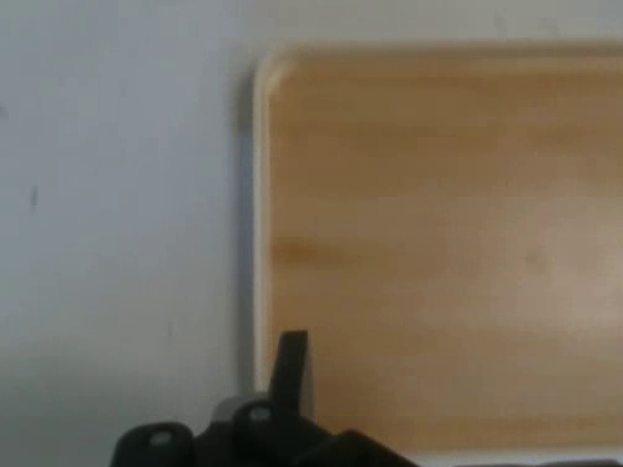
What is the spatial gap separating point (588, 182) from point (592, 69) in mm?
58

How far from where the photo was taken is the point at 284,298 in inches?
13.83

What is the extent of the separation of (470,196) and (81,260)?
0.606 ft

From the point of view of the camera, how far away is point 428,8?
37.3 centimetres

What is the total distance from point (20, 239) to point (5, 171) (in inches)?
1.30

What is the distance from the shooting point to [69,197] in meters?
0.357

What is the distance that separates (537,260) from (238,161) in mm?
150

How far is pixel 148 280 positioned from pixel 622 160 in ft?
0.768

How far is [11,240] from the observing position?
13.93 inches

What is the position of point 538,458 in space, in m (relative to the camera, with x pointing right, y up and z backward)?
(0.104, -0.103, -0.345)

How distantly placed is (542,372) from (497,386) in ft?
0.073

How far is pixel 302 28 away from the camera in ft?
1.211

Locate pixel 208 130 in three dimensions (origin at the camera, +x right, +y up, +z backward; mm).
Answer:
(-49, 50, -362)

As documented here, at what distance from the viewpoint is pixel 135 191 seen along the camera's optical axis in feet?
1.175

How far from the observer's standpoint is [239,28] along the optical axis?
36.9 centimetres

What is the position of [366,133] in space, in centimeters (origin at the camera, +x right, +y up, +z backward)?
(2.7, 4.8, -36.2)

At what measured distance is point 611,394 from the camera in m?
0.350

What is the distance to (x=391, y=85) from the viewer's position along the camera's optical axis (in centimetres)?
36.5
